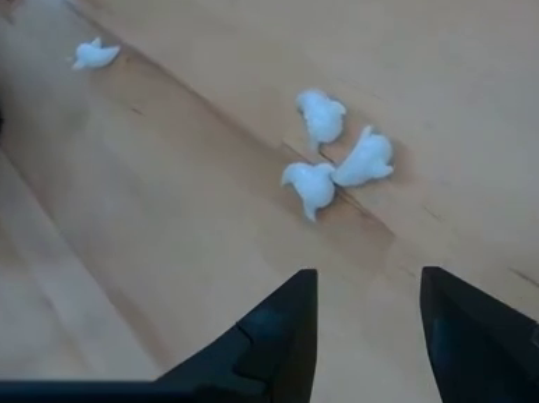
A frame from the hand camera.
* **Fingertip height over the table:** 6.3 cm
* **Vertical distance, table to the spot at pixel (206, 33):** 0.0 cm
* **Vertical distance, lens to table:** 16.1 cm
